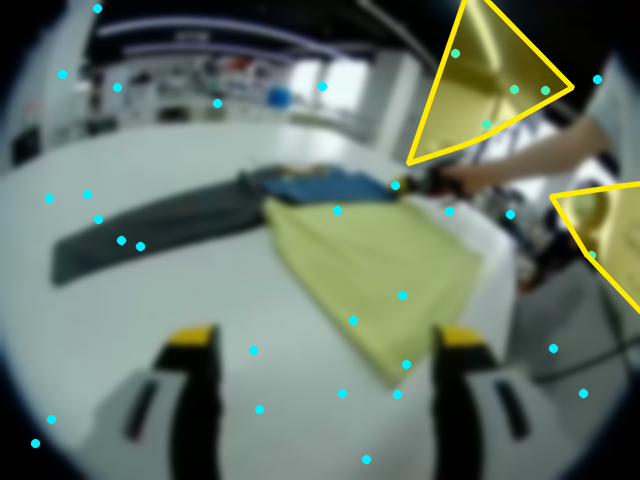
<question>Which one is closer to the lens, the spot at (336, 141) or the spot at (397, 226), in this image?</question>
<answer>The spot at (397, 226).</answer>
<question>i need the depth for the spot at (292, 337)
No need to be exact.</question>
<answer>17 centimetres.</answer>
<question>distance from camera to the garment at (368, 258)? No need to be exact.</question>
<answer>28 centimetres.</answer>
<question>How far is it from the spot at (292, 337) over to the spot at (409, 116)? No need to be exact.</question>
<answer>574 centimetres.</answer>
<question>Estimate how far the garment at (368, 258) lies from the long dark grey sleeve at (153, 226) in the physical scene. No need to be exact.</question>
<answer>28 centimetres.</answer>
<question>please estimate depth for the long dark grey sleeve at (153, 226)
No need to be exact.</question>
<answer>22 centimetres.</answer>
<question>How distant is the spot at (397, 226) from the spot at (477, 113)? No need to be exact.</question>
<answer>516 centimetres.</answer>
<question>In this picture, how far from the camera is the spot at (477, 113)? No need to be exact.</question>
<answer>327 centimetres.</answer>
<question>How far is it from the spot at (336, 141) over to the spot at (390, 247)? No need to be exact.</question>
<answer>80 centimetres.</answer>
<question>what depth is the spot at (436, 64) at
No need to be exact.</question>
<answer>309 centimetres.</answer>
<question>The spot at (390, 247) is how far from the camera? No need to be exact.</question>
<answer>32 centimetres.</answer>
